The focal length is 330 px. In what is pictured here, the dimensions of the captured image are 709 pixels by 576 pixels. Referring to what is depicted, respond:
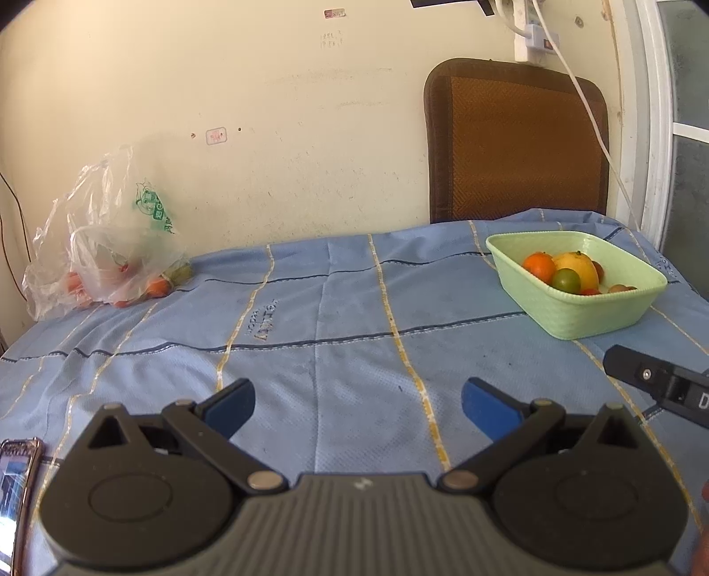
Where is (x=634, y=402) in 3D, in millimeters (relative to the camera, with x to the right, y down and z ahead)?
(205, 74, 179)

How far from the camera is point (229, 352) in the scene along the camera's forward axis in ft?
0.939

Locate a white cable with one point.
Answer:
(594,124)

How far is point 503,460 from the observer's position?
2.50 inches

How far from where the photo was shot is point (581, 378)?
8.38 inches

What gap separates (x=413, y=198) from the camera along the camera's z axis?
19.53 inches

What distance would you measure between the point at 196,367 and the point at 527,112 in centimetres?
56.2

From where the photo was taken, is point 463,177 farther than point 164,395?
Yes

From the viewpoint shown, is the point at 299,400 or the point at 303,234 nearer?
the point at 299,400

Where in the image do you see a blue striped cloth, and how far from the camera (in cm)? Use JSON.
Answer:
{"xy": [336, 319], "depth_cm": 32.4}

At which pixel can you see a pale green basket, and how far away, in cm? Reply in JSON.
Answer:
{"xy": [589, 310], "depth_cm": 22.4}

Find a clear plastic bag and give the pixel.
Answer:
(106, 261)

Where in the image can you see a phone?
(15, 478)

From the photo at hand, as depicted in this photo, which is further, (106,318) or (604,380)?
(106,318)

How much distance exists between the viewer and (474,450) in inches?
6.98

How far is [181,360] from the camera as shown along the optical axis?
0.903 feet

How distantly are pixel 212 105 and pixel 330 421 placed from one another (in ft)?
1.523

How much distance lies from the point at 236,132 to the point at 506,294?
431 mm

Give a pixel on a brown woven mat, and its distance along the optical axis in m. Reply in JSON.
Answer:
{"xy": [518, 142], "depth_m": 0.436}

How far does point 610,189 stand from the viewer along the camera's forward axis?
19.57 inches

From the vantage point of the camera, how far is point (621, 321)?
0.244m

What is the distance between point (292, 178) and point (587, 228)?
499mm

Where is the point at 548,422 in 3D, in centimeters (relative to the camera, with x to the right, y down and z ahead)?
(5.2, 3.3, 7.7)
